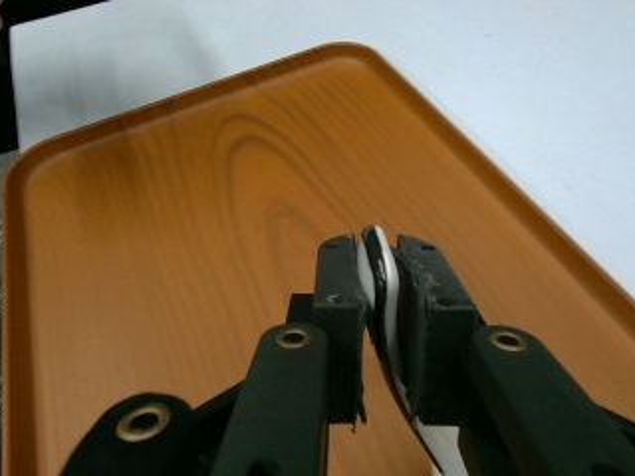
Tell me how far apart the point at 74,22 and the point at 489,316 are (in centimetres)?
46.8

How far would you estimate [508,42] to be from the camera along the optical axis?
0.334 metres

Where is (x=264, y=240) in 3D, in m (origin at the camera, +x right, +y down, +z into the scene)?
(-0.029, 0.002, 0.243)

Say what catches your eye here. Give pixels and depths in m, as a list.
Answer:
- glossy white plastic spoon (381, 288): 0.087 m

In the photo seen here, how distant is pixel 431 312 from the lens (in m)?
0.070

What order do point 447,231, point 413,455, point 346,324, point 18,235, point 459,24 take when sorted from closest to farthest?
point 346,324 → point 413,455 → point 447,231 → point 18,235 → point 459,24

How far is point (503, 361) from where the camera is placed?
0.194 ft

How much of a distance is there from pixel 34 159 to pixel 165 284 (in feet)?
0.503

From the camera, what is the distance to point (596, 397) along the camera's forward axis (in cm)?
17.3

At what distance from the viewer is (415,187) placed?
253 millimetres

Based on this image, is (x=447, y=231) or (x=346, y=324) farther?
(x=447, y=231)

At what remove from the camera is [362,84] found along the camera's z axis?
0.317m

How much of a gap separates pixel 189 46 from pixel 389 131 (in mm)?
213

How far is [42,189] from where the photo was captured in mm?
291

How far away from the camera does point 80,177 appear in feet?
0.964

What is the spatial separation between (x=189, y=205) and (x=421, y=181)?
141 mm

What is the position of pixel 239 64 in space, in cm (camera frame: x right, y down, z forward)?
(-6.4, -14.3, 35.7)

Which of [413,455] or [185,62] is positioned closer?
[413,455]
